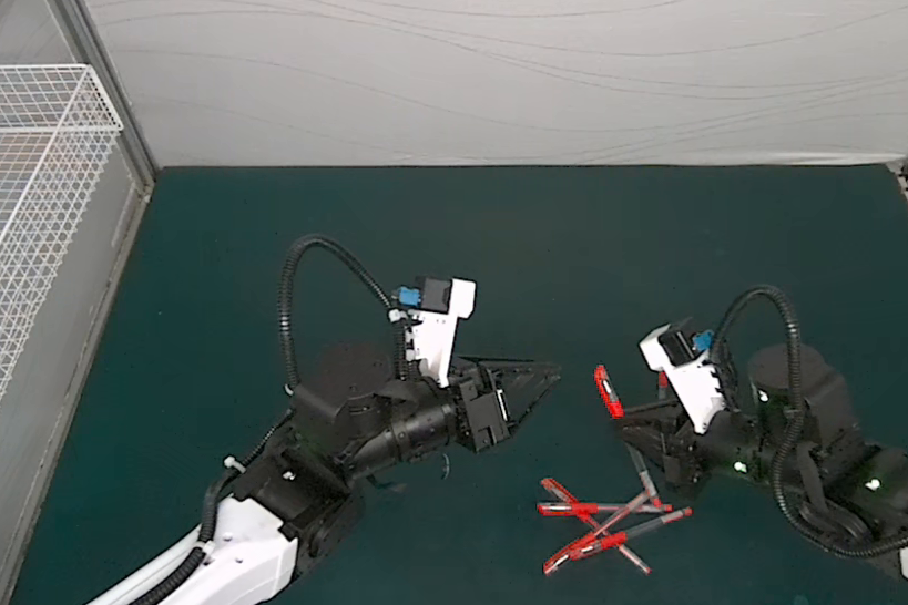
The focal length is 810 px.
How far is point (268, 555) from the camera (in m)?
0.547
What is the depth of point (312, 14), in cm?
106.1
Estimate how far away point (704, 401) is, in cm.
70.5
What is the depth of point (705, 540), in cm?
87.8
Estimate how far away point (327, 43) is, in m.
1.087
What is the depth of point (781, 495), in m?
0.620
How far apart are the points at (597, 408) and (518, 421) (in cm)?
12.3
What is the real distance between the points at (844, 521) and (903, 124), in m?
0.826
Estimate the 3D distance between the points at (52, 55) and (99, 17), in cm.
8.0
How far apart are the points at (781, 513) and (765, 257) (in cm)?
60.2
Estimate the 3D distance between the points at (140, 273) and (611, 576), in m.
0.754
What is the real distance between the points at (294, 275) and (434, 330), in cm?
14.3
